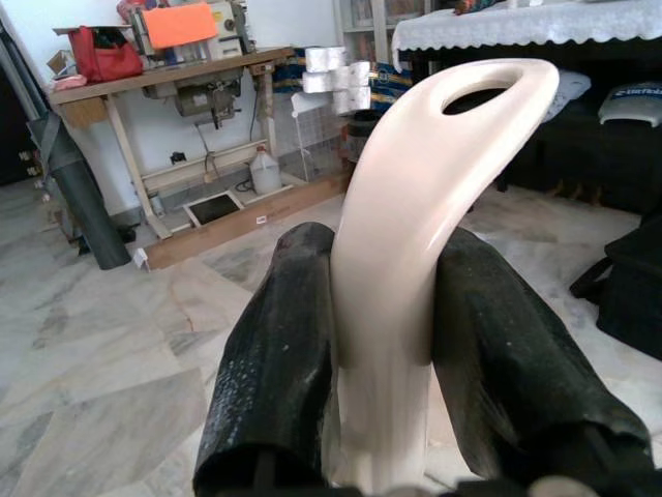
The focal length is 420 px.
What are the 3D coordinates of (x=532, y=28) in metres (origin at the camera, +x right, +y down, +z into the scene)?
(0.615, -0.654, 1.270)

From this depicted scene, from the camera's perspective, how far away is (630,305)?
0.94 metres

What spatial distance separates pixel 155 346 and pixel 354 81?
3.969 feet

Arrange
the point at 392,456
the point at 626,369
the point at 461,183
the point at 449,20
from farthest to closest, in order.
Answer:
the point at 449,20 → the point at 626,369 → the point at 392,456 → the point at 461,183

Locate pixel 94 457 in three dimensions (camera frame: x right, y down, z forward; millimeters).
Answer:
(-536, 486, 938)

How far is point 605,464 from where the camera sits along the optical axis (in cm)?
6.9

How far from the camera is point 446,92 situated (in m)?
0.07

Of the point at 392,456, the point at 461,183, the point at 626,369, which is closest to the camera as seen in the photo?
the point at 461,183

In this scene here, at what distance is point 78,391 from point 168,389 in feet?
0.85

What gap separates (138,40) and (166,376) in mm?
1197

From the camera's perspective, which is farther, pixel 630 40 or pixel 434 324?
pixel 630 40

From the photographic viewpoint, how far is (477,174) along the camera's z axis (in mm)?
65

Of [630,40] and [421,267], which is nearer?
[421,267]

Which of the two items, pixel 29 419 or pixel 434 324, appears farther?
pixel 29 419

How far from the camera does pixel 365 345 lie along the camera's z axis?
7.6cm

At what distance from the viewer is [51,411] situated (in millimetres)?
1063

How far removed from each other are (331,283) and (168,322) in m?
1.36

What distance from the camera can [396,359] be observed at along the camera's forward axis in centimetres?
7.8

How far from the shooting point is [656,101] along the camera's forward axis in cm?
107.8

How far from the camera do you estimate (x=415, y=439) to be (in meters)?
0.09

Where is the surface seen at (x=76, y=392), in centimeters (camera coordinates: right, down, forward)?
(-68.1, 40.2, 110.4)

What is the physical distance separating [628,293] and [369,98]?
3.709 ft

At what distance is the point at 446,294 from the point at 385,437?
0.04 m
